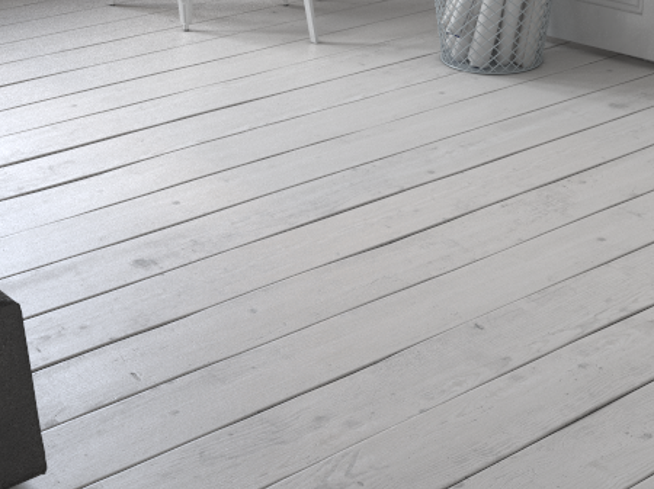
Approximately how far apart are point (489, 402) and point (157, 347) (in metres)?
0.59

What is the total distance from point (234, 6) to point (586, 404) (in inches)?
97.4

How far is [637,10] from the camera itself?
3520 millimetres

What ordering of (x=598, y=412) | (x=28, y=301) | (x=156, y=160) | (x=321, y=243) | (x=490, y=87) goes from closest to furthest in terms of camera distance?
1. (x=598, y=412)
2. (x=28, y=301)
3. (x=321, y=243)
4. (x=156, y=160)
5. (x=490, y=87)

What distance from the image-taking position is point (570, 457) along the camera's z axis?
1.91 m

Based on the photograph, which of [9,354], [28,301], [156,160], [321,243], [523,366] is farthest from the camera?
[156,160]

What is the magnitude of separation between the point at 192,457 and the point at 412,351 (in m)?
0.46

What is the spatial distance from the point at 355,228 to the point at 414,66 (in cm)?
107

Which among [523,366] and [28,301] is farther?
[28,301]

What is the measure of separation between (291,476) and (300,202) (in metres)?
1.00

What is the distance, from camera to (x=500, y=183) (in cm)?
286

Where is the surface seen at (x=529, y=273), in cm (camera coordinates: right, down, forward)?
(39, 6, 246)

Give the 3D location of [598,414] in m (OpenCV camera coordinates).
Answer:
(0.43, 0.27, 2.02)

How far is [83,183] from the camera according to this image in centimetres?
292

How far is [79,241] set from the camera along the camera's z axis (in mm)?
2649

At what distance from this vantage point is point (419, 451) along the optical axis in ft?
6.35

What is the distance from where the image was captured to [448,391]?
2094mm

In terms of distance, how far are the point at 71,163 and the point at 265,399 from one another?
1.14m

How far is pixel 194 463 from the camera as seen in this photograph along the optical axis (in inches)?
76.2

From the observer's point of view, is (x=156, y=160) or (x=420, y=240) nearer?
(x=420, y=240)

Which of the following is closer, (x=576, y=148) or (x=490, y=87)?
(x=576, y=148)

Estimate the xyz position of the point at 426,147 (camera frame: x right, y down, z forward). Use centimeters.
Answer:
(24, -23, 306)

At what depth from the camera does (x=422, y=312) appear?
2338 mm
